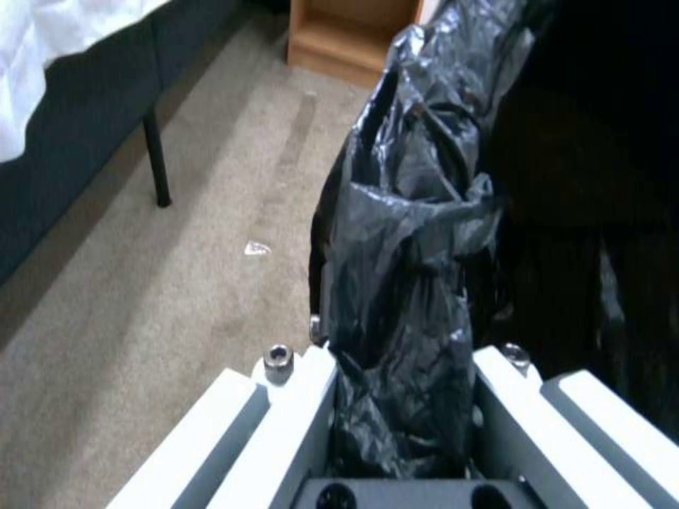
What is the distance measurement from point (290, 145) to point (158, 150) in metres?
0.344

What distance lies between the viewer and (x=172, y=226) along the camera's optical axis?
69.0 centimetres

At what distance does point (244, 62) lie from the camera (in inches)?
43.95

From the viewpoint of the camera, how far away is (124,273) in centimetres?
61.2

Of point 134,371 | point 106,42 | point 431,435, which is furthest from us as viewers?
point 134,371

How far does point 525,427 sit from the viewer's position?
69 millimetres

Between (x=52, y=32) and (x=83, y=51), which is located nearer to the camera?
(x=52, y=32)

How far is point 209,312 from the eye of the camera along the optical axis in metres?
0.600

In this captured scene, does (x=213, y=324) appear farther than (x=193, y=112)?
No

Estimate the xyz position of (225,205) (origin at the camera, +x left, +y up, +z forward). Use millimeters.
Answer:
(242, 76, 749)

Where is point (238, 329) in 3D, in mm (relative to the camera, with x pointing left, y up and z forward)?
(169, -98, 593)

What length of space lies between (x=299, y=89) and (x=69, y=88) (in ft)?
2.518

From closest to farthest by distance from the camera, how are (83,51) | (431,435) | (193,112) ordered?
1. (431,435)
2. (83,51)
3. (193,112)

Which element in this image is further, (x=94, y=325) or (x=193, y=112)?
(x=193, y=112)

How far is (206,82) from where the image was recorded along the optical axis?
3.319 ft

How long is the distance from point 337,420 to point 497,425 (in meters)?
0.037

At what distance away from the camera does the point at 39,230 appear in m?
0.376

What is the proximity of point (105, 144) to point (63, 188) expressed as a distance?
80mm

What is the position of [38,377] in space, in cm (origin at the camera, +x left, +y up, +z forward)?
(42.4, -13.4, 49.0)

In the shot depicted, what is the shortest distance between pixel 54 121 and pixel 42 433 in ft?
1.015

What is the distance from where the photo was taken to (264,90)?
104.2 centimetres

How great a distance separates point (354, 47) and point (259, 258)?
2.431 ft

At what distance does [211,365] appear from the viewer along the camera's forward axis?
549mm
